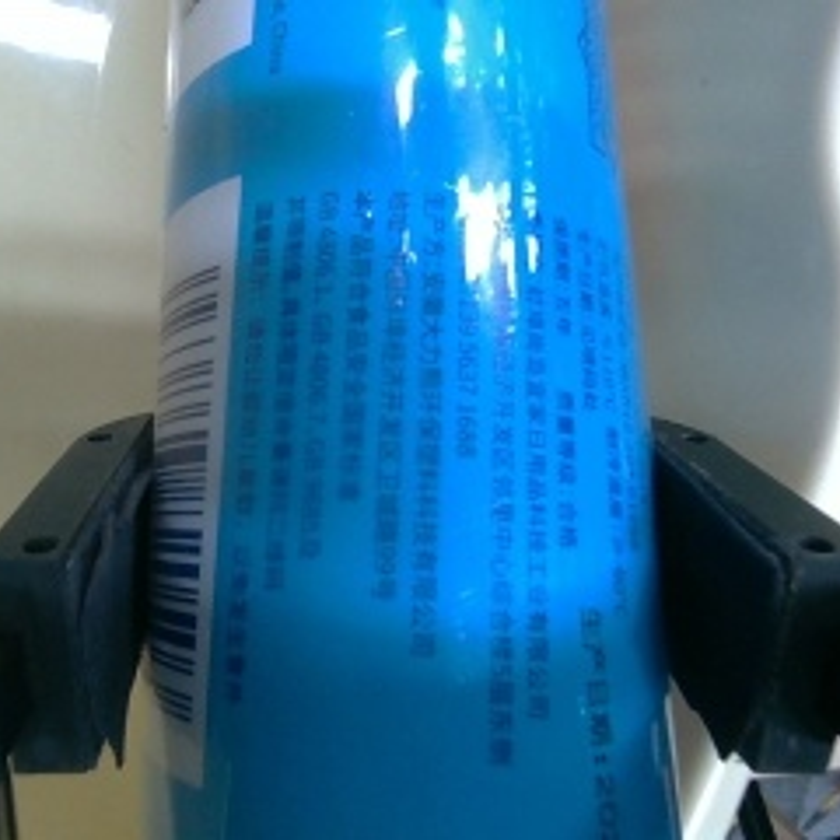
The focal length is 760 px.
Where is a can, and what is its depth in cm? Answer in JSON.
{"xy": [393, 435], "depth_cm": 6.9}
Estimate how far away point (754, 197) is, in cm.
10.1
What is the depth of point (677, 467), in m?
0.084
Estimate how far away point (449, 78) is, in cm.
7.4
